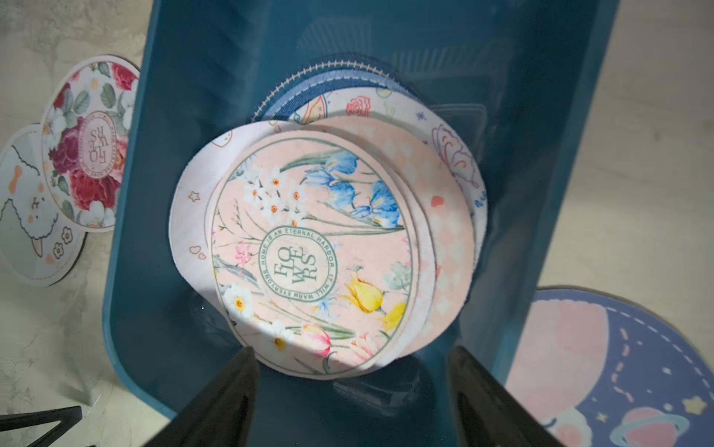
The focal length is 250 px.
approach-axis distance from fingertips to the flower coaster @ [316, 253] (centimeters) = 9.9
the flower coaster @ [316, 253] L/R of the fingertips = left
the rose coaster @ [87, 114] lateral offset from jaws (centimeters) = left 30.2
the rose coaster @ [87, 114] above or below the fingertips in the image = above
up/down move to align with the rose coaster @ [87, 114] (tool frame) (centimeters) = up 6.3
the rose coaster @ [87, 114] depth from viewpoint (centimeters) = 28.2
